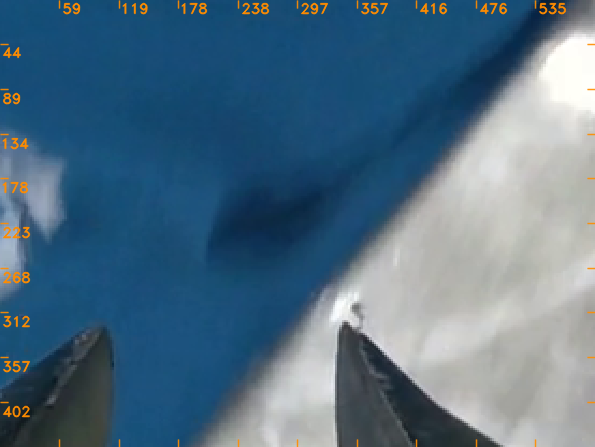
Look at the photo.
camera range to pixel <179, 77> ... 0.256 m
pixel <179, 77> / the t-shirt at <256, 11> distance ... 0.031 m
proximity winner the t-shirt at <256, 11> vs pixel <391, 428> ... pixel <391, 428>
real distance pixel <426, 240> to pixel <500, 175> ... 0.026 m
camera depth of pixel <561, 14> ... 0.222 m
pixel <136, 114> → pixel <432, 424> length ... 0.183 m
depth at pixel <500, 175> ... 0.229 m
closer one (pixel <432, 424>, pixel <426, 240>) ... pixel <432, 424>
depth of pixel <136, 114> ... 0.262 m
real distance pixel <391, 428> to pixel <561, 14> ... 0.156 m
